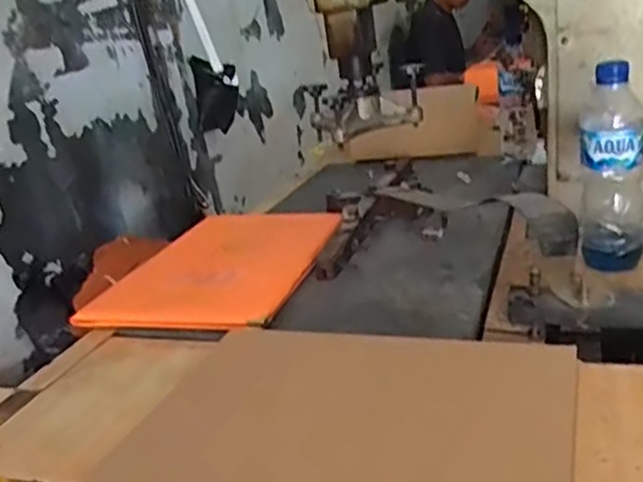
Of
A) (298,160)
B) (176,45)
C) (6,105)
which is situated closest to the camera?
(6,105)

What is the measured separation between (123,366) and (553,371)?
419 mm

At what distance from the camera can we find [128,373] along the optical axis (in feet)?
2.138

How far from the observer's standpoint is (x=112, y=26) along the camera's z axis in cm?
163.7

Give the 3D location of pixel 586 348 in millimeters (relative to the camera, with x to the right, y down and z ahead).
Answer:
(264, 108, 634)

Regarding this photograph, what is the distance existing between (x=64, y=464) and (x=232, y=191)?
1457 mm

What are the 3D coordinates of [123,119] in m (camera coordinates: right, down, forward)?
(-0.479, -0.293, 1.581)

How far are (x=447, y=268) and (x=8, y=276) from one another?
2.780 ft

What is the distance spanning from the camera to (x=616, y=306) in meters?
0.603

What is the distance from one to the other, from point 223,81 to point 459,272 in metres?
1.197

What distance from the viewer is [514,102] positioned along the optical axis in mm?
1159

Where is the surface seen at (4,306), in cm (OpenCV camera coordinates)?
(-57.6, 12.0, 119.9)

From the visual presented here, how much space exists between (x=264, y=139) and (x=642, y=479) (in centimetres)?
188.8

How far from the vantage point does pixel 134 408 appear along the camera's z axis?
0.590 meters

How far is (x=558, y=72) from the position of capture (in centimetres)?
80.0

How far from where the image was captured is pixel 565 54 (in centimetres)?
79.4

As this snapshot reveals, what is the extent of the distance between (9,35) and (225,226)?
0.792m

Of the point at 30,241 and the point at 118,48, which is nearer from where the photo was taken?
the point at 30,241

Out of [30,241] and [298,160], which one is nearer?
[30,241]

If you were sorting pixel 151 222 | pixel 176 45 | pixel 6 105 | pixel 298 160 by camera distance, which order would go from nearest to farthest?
pixel 6 105
pixel 151 222
pixel 176 45
pixel 298 160

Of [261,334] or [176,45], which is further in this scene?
[176,45]

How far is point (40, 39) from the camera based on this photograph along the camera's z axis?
1.426m

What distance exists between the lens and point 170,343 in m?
0.711
